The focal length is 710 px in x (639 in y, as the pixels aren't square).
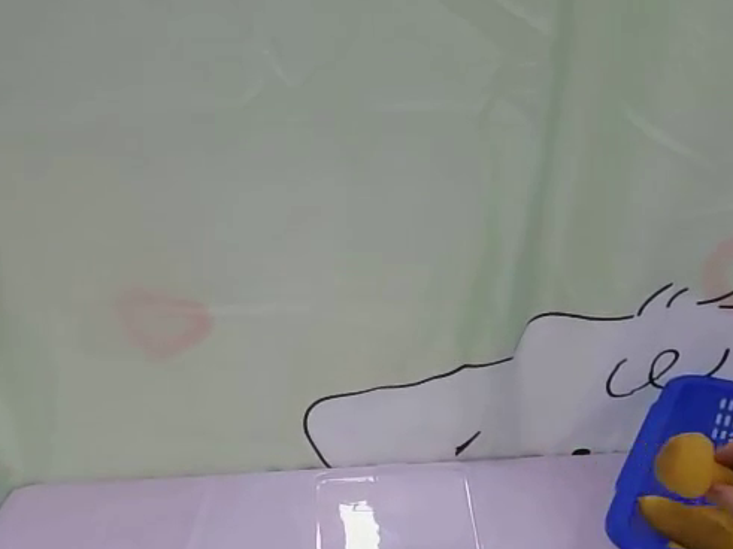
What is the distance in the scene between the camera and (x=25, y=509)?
68.5 centimetres

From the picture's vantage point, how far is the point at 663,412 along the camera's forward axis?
24.10 inches

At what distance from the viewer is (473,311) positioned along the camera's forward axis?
0.618 meters

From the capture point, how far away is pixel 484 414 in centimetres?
68.0

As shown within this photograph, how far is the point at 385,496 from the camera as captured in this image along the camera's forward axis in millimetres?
660

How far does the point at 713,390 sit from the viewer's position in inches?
25.83

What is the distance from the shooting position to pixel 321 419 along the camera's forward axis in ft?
2.281

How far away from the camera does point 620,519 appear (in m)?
0.486

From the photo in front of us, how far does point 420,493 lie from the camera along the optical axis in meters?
0.660
